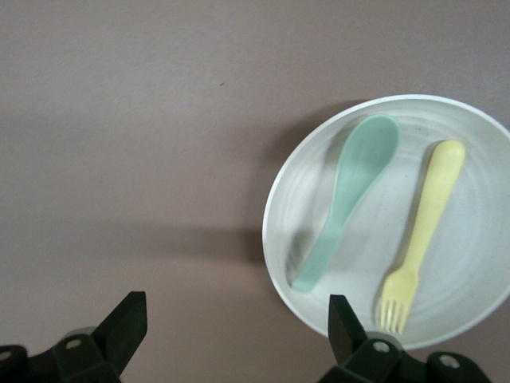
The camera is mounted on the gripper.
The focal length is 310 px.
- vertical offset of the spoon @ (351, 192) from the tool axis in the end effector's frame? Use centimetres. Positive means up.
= 6
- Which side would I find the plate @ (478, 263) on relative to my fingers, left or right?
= right
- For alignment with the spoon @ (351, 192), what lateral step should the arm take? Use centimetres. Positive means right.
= 8
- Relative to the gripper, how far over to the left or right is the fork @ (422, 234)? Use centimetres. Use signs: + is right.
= 14
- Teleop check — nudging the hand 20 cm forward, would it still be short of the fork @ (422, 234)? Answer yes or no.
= No
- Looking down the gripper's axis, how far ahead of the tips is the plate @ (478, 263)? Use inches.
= 3
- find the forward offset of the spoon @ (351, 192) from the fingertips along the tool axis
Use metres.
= 0.07
